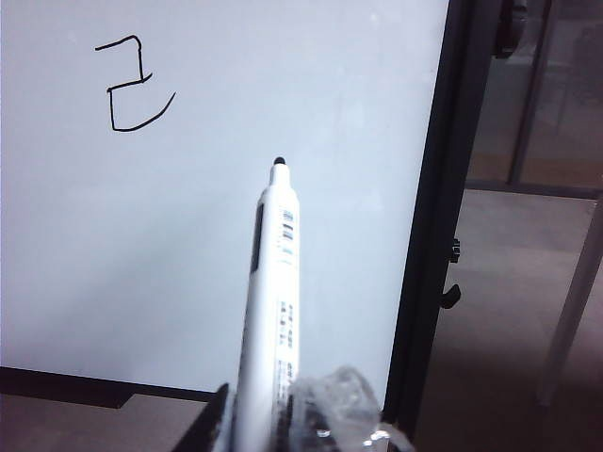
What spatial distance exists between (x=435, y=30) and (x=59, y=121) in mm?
342

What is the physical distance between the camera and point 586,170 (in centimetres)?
280.8

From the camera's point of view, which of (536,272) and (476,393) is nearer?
(476,393)

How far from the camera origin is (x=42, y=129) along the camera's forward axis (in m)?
0.40

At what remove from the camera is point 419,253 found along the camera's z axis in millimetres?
417

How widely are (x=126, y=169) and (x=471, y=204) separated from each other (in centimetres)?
269.1

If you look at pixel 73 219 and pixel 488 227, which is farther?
pixel 488 227

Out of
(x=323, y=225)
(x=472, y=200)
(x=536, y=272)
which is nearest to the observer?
(x=323, y=225)

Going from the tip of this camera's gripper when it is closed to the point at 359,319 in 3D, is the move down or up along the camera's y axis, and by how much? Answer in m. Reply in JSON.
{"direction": "down", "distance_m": 0.067}

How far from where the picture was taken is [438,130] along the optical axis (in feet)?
1.20

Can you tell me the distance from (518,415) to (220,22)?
4.523 feet

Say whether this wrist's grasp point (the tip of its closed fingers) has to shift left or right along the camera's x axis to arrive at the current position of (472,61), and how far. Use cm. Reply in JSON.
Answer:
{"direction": "right", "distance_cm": 13.7}

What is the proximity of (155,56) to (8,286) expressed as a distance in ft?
1.04

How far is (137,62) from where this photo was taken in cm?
37.3

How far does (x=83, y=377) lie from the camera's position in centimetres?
53.7

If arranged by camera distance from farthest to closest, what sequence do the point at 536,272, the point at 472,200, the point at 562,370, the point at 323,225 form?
1. the point at 472,200
2. the point at 536,272
3. the point at 562,370
4. the point at 323,225

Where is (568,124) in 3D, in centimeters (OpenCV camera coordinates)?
(164.8, -63.0, 271.0)

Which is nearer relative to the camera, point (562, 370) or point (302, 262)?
point (302, 262)

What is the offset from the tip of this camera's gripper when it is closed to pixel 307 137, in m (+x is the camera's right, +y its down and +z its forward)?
(0.010, -0.116, 0.292)

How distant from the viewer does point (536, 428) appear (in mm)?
1243

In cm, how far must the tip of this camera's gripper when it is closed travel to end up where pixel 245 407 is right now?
0.6

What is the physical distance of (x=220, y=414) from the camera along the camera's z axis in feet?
0.28

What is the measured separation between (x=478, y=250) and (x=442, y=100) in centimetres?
202.4

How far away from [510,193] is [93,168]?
9.987ft

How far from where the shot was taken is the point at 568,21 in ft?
8.11

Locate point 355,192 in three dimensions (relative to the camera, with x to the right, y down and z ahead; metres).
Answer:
(0.046, -0.031, 0.406)

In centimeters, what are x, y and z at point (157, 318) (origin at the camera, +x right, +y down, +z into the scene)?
(-16.9, 10.6, 48.6)
